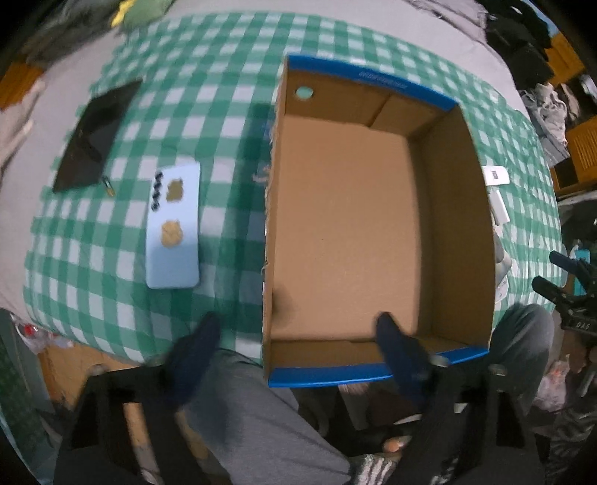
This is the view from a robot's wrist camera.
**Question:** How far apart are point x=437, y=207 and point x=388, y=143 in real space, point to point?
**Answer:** approximately 12.2 cm

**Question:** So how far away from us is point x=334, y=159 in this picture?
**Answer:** approximately 28.8 cm

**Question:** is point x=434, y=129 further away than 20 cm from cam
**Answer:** yes

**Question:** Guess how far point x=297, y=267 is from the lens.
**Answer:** approximately 26.6 cm

